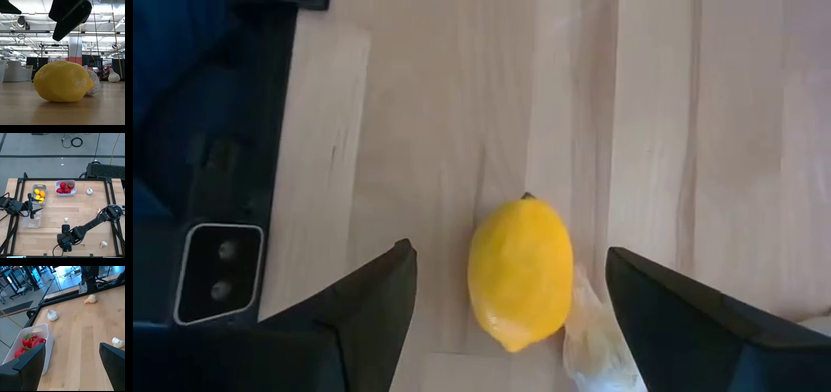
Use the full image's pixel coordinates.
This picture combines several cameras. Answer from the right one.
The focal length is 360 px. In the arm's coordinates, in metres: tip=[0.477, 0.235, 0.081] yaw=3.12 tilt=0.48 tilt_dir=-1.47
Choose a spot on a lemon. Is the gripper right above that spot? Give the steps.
Lemon: at (521, 270)
Spot straight below the gripper: (516, 254)
Gap right in the picture ≈ 0.002 m
Gap up in the picture ≈ -0.006 m
Picture right, in the arm's axes = (cos(yaw), sin(yaw)) = (cos(3.12), sin(3.12)) = (-1.000, 0.022)
Picture up, in the arm's axes = (-sin(yaw), cos(yaw)) = (-0.022, -1.000)
Move = gap right × picture right + gap up × picture up = 0.002 × (-1.000, 0.022) + (-0.006) × (-0.022, -1.000) = (-0.002, 0.006) m
Target = tip + move = (0.477, 0.235) + (-0.002, 0.006) = (0.475, 0.241) m
Distance to move = √((-0.002)² + 0.006²) = 0.006 m
Lined up (within 0.02 m)? 0.006 < 0.02, so yes
